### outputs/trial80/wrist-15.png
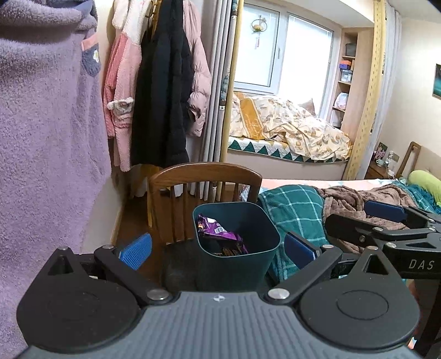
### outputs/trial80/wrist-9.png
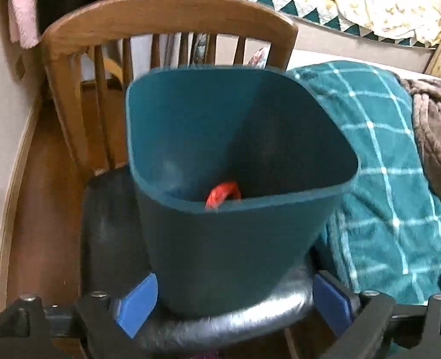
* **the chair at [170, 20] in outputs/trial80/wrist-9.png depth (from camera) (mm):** 499
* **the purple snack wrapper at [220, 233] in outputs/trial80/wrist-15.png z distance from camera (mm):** 551
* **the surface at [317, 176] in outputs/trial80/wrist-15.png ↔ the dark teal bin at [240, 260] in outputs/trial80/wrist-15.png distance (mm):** 1973
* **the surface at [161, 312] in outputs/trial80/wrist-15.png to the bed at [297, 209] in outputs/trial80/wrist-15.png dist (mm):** 871
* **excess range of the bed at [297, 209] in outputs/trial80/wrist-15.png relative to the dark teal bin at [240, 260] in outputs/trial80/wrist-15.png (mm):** 388
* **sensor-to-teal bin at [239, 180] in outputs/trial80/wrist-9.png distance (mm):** 521
